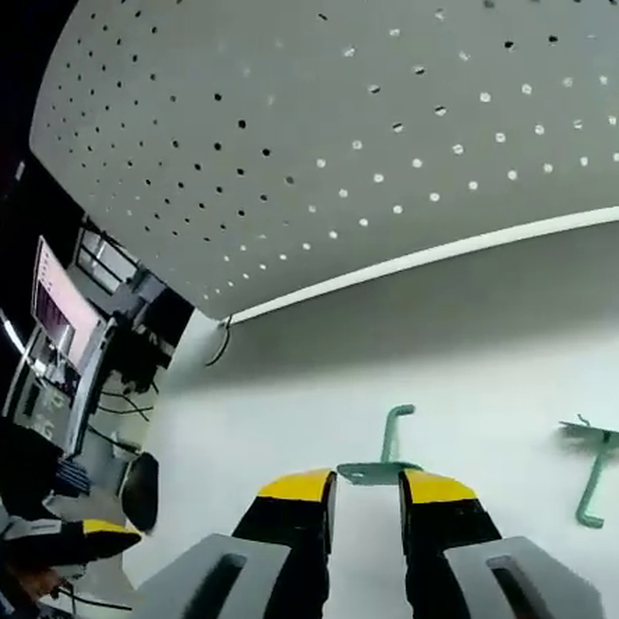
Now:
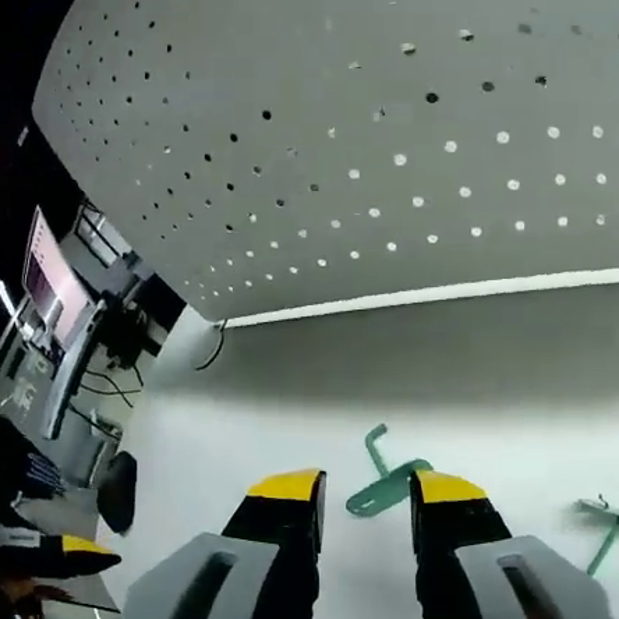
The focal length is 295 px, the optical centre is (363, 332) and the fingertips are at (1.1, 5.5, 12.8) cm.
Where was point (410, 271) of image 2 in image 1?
[411, 234]
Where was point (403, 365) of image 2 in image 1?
[399, 325]
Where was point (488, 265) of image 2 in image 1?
[487, 217]
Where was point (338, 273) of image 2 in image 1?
[324, 254]
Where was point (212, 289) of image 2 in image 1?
[214, 287]
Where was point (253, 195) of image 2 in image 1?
[239, 194]
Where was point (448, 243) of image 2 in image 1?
[446, 200]
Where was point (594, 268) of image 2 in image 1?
[584, 209]
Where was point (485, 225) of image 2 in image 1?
[478, 178]
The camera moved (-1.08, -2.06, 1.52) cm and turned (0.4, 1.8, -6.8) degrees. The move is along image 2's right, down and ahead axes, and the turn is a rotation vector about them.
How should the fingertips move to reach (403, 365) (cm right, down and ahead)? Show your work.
Match in image 1: (399, 325)
Lens distortion: small
With the camera's turn undone = (399, 325) rotated by (-0.4, -1.8, 6.8) degrees = (390, 331)
Parallax in y = 331 − 365 = -34 px
Pixels from centre = 331 − 332 = -1 px
Depth = (focal length × move down − pixels from centre × move ahead) / parallax = (295 × (-2.06) − (-1) × 1.52) / (-34) = (-607.7 − (-1.52)) / (-34) = -606.18 / (-34) = 17.8 cm
Right of the camera = (x − centre x) × depth / focal length = (403 − 363) × 17.8 / 295 = 2.4 cm
Down from the camera = (y − centre y) × depth / focal length = (365 − 332) × 17.8 / 295 = 2.0 cm
Offset = (right, down, depth) − fingertips = (2.4, 2.0, 17.8) − (1.1, 5.5, 12.8) = (1.3, -3.5, 5.0) cm
Is that point where the fingertips would close? no
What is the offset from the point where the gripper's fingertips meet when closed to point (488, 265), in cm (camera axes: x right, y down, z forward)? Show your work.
Match in image 1: (487, 217)
Lens distortion: noticeable, but triangulation still works here
With the camera's turn undone = (487, 217) rotated by (-0.4, -1.8, 6.8) degrees = (488, 236)
Parallax in y = 236 − 265 = -29 px
Pixels from centre = 236 − 332 = -96 px
Depth = (focal length × move down − pixels from centre × move ahead) / parallax = (295 × (-2.06) − (-96) × 1.52) / (-29) = (-607.7 − (-145.92)) / (-29) = -461.78 / (-29) = 15.9 cm
Right of the camera ≈ 7.3 cm
Down from the camera ≈ -3.9 cm
Offset = (right, down, depth) − fingertips = (7.3, -3.9, 15.9) − (1.1, 5.5, 12.8) = (6.2, -9.4, 3.1) cm
Is that point where the fingertips would close? no
